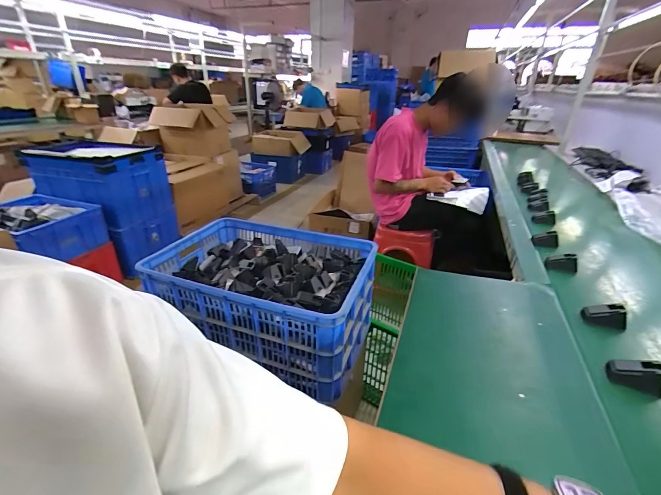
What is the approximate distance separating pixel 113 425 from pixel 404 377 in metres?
0.44

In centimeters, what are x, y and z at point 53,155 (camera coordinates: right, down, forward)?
(-170.4, -57.0, 200.6)

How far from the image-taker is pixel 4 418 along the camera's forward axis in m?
0.14

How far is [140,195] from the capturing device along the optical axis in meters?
2.13

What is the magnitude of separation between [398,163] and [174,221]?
5.373ft

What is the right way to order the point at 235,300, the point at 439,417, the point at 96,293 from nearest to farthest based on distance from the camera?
the point at 96,293
the point at 439,417
the point at 235,300

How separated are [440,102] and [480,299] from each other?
1.02 metres

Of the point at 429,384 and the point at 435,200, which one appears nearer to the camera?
the point at 429,384

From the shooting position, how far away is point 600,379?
52.6 centimetres

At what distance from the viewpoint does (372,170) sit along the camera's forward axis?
1.52 m

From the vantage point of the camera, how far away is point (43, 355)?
15.2 centimetres

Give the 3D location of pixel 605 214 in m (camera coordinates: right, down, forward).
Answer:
(1.346, -0.162, 1.578)

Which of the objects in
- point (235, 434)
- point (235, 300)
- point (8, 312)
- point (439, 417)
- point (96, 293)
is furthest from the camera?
point (235, 300)

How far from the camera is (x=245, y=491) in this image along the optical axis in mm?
230

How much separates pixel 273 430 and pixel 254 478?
3.2 cm

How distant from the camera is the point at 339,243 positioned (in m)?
1.04

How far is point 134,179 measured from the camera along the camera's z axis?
2079mm

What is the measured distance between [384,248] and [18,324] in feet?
5.25

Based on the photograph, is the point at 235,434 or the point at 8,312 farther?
the point at 235,434

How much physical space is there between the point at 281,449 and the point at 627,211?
1425 mm

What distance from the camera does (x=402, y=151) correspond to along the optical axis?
1420 mm

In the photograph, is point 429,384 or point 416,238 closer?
point 429,384

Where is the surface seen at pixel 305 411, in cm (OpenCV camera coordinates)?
(-2.2, 14.3, 28.1)
